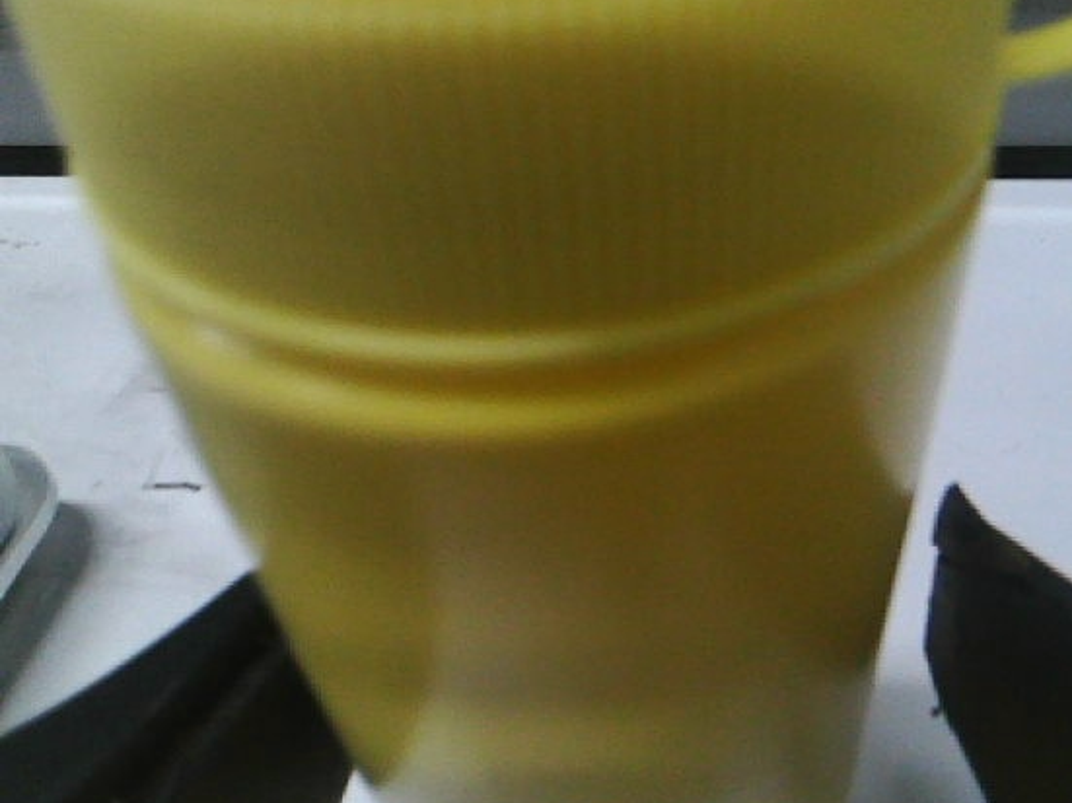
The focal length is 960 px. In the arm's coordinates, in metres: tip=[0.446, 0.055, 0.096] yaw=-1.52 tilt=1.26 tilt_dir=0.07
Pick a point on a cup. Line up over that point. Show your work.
Cup: at (534, 218)
Spot straight below the gripper: (641, 600)
Offset right in the picture: about -0.005 m
Offset up in the picture: about -0.002 m
Picture right, in the arm's axes = (cos(yaw), sin(yaw)) = (cos(-1.52), sin(-1.52)) = (0.051, -0.999)
Picture up, in the arm's axes = (-sin(yaw), cos(yaw)) = (0.999, 0.051)
Move = offset right * picture right + offset up * picture up = -0.005 * (0.051, -0.999) + (-0.002) * (0.999, 0.051) = (-0.002, 0.005) m
Target = tip + move = (0.446, 0.055) + (-0.002, 0.005) = (0.444, 0.060) m
Distance to move = sqrt((-0.002)^2 + 0.005^2) = 0.005 m
Already lined up (within 0.02 m)? 0.005 < 0.02, so yes
